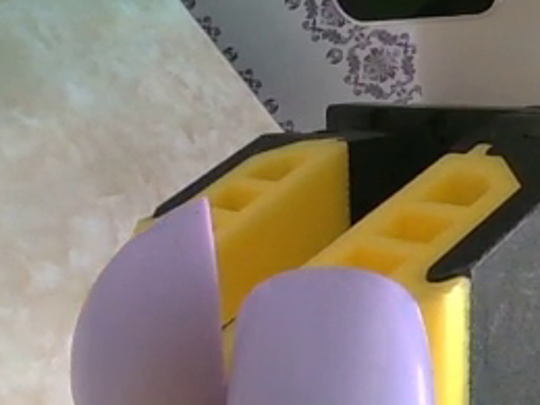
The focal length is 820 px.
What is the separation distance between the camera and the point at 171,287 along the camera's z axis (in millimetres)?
89

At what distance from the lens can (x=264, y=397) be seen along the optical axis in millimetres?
72

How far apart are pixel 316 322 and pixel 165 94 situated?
498mm

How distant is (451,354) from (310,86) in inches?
25.14

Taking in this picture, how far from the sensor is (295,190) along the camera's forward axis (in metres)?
0.15

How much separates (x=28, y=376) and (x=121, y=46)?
0.26m

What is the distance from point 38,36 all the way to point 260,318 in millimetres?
450

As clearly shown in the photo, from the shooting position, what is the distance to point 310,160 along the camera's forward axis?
0.502 ft

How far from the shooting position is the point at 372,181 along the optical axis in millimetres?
162

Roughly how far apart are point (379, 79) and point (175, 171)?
0.25m

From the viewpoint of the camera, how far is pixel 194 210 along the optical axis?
0.308 ft

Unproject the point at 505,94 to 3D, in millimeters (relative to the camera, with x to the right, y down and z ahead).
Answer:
(50, -23, 171)

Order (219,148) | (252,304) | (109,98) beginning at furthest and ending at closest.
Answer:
(219,148) → (109,98) → (252,304)

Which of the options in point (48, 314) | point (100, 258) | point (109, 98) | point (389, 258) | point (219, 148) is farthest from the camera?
point (219, 148)

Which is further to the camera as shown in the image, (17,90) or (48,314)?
(17,90)

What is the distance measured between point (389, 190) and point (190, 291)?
85 mm

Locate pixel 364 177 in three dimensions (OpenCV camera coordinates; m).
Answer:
(0.019, -0.005, 0.160)

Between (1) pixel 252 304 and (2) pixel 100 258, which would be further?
(2) pixel 100 258

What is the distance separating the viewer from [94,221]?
0.44 m

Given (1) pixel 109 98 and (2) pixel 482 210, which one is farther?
(1) pixel 109 98

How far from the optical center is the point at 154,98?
0.55 m

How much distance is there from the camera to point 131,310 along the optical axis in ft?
0.30

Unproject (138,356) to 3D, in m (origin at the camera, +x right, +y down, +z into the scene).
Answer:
(-0.014, 0.017, 0.090)
